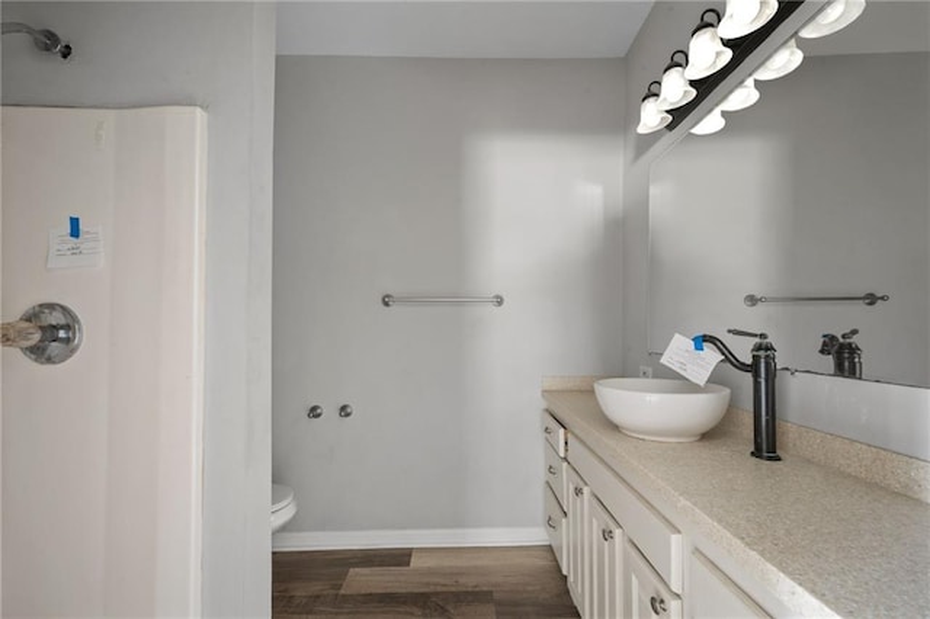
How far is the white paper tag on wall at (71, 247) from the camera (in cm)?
111.3
